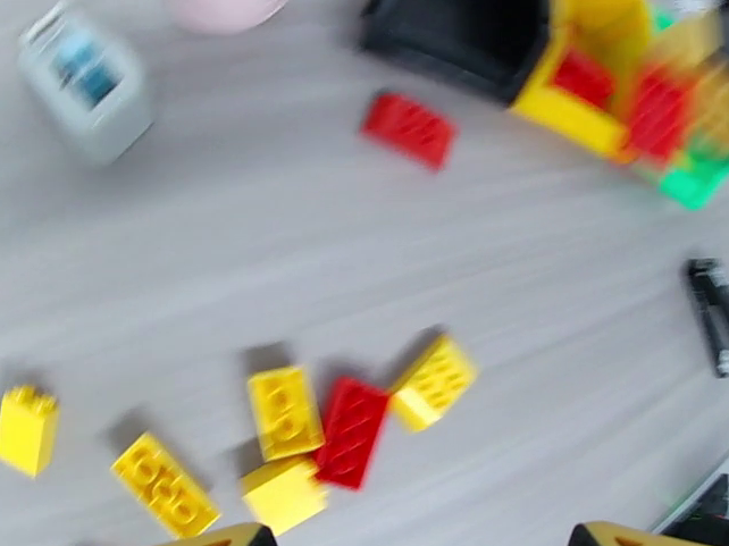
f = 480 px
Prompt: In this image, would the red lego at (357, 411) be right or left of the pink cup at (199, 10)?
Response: Right.

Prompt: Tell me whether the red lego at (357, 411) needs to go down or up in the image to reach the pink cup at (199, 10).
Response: Up.

